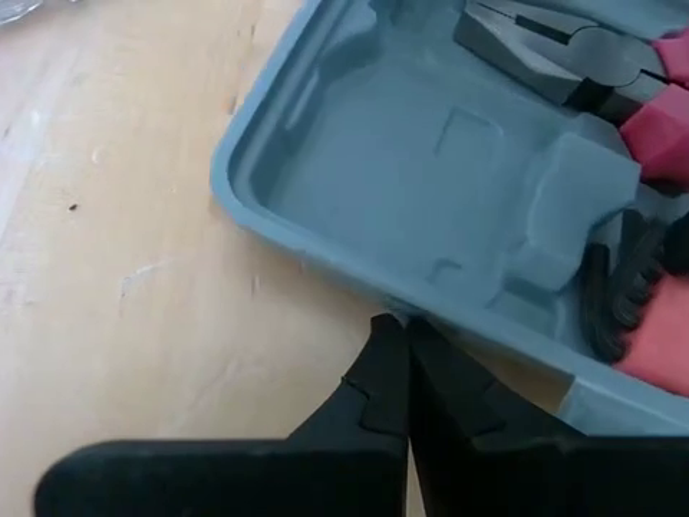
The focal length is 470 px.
1. Find the depth of the surface at (305, 145). Measure in cm. Format: JSON
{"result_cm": 11.7}
2. the surface at (152, 141) further than 20 cm from cam
Format: JSON
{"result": false}
3. Given 6 cm, is the surface at (332, 127) nearer the camera than that? Format: JSON
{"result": false}
4. From where the camera stands, is the surface at (205, 164) or the surface at (56, 422) closer? Format: JSON
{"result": "surface at (56, 422)"}
5. I want to know how far the surface at (152, 141) is from the surface at (305, 145). Measure in cm. Format: JSON
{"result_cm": 3.9}
6. Estimate the distance between the camera and the surface at (289, 226). Measure in cm. Format: JSON
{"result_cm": 10.1}
7. What's the camera's distance to the surface at (86, 359), in cm? Format: JSON
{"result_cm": 10.2}
